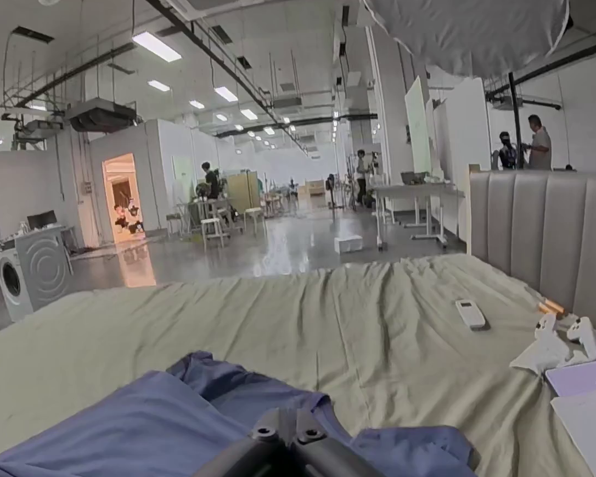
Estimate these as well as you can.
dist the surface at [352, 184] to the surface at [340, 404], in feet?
24.1
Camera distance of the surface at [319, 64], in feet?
25.9
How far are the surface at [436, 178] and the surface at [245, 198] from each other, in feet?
16.2
